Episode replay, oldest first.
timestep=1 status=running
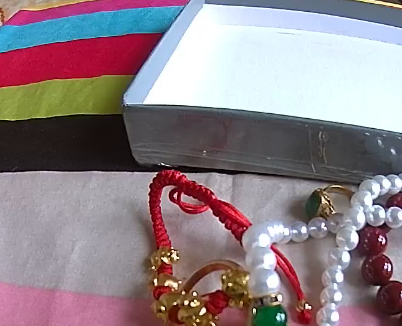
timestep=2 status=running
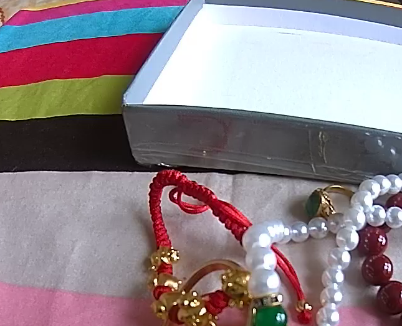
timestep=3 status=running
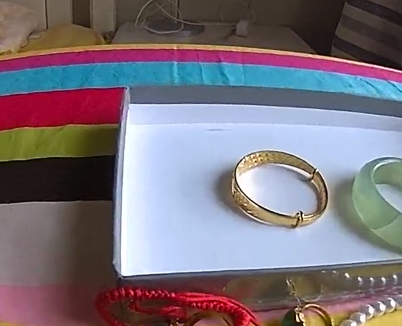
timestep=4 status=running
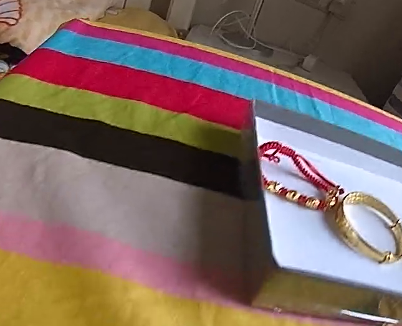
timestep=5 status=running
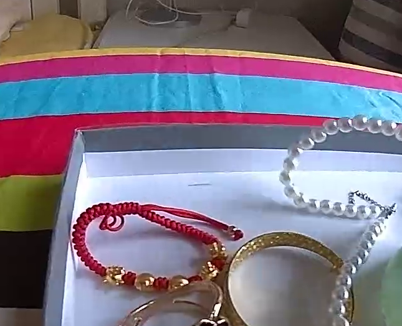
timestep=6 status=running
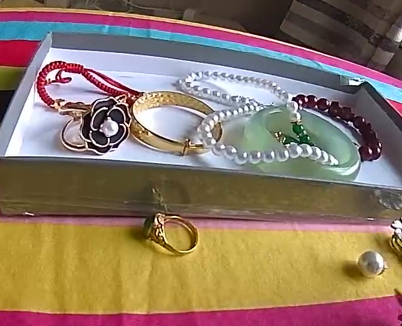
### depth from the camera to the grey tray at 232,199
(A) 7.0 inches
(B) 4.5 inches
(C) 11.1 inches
A

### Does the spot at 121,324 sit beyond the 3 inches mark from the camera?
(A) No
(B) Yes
B

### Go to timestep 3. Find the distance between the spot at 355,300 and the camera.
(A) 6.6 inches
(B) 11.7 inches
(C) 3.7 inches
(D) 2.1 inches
A

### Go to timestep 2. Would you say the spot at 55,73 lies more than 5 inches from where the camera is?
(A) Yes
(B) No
A

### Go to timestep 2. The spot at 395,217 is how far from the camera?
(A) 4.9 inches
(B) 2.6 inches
A

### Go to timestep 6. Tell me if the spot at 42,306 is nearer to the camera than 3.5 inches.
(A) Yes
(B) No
B

